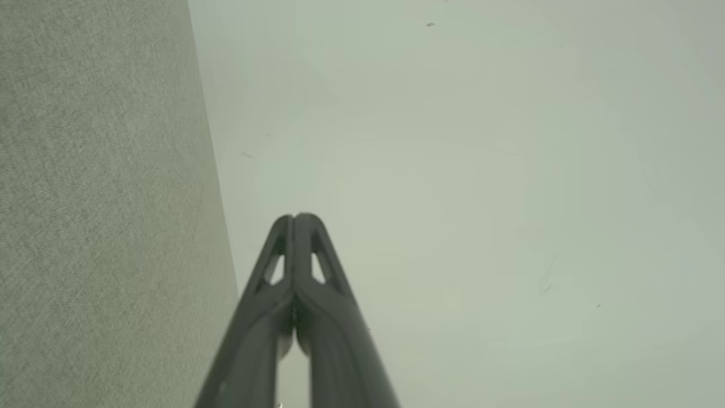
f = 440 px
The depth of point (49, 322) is 17.3 cm.
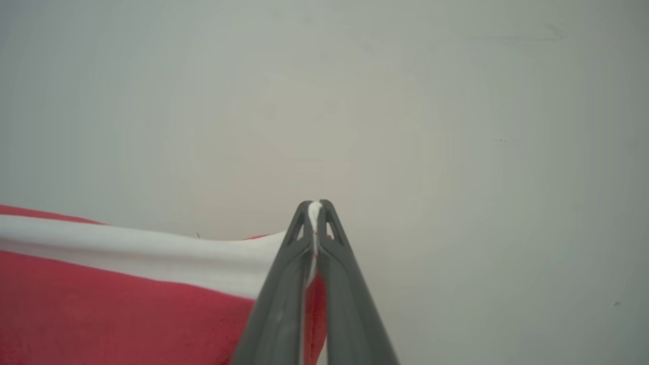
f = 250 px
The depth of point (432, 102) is 31.0 cm.
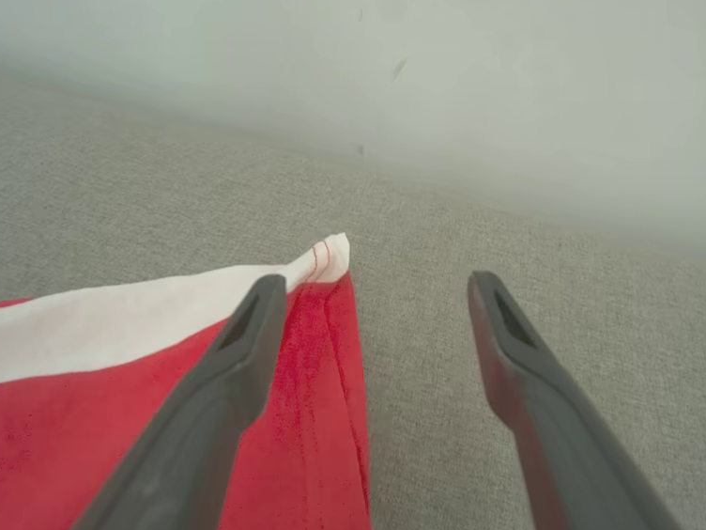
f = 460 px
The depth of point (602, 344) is 20.4 cm.
